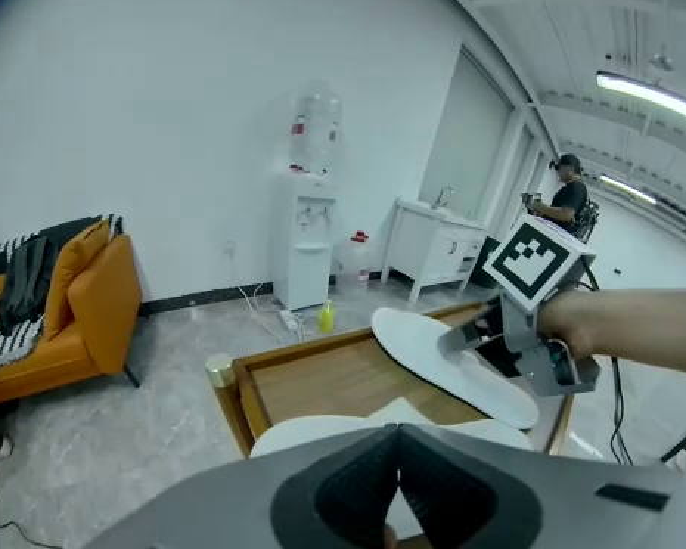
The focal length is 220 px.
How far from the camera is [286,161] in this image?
1.343 metres

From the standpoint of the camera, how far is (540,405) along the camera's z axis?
202 millimetres

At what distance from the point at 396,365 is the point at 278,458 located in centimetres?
23.4

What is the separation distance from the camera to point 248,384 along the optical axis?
19.9 cm

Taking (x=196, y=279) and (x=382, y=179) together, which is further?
(x=382, y=179)

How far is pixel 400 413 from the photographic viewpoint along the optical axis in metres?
0.198

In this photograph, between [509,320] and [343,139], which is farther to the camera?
[343,139]

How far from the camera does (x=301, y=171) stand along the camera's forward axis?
125.9cm

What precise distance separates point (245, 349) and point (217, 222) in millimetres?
767

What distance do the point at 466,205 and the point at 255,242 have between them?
2.498m

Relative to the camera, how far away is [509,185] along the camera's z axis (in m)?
3.026

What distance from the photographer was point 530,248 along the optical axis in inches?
5.76

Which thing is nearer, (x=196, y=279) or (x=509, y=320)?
(x=509, y=320)

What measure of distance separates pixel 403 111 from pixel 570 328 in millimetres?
1972

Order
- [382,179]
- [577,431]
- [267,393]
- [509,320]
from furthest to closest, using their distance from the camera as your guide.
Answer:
[382,179] → [577,431] → [267,393] → [509,320]

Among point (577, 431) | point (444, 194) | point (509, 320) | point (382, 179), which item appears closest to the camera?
point (509, 320)

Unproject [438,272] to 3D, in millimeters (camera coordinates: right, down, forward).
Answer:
(859, -39, 1908)

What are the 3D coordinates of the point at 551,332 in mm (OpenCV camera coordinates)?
(178, 44, 136)

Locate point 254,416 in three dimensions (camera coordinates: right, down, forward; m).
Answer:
(-0.082, 0.118, 0.168)

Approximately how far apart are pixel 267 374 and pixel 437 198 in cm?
246.0

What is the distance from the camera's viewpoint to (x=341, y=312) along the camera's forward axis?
1.583m

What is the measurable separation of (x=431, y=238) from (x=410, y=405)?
1.656 metres

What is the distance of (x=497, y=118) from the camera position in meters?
2.220
